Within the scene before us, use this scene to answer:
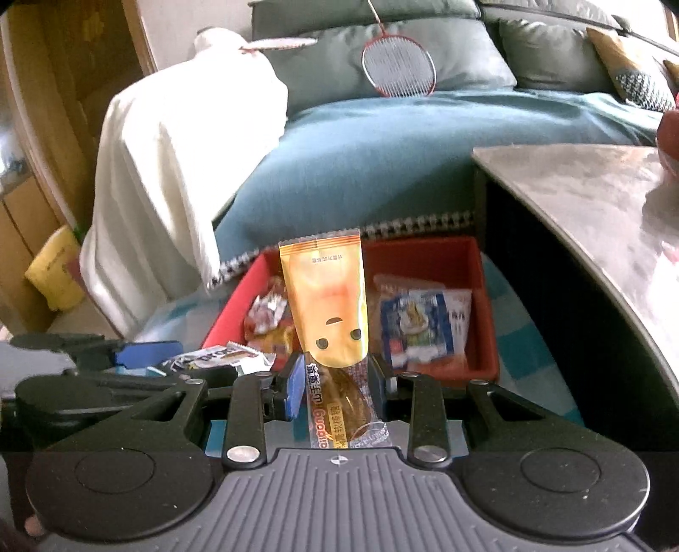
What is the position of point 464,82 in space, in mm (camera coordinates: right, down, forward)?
(373, -586, 720)

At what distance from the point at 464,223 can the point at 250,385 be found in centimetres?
39.3

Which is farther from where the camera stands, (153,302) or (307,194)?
(153,302)

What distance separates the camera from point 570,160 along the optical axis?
284 mm

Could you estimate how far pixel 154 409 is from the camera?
71mm

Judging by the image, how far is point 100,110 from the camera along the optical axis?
1.08 meters

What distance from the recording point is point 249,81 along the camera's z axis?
1.731 feet

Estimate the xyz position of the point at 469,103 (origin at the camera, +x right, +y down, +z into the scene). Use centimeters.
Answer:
(28.7, -38.7, 54.9)

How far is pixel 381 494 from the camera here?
1.79 inches

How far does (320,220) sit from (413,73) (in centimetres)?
63.1

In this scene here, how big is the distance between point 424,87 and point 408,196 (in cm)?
55.5

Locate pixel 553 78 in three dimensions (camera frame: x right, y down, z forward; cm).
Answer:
(73.8, -70.0, 70.0)

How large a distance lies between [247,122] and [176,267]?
0.29 meters

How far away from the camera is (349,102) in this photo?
0.71 metres

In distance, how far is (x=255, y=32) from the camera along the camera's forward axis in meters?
0.78

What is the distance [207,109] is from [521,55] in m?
1.04

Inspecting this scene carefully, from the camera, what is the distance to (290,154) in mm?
455

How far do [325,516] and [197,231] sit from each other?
393mm

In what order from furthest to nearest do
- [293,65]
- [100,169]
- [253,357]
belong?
[293,65] → [100,169] → [253,357]

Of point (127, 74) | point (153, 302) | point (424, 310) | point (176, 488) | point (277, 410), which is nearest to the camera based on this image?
point (176, 488)

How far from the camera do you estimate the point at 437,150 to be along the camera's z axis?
36.6 cm

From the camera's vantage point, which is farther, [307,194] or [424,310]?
[307,194]
